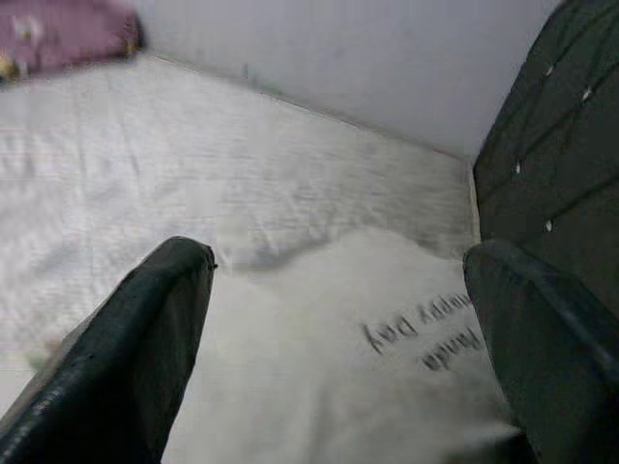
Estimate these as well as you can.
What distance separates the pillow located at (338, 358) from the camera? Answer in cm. Close to 34cm.
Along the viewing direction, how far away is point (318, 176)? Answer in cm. Point (318, 176) sits about 96cm away.
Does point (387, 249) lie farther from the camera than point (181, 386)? yep
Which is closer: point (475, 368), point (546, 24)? Point (475, 368), it seems.
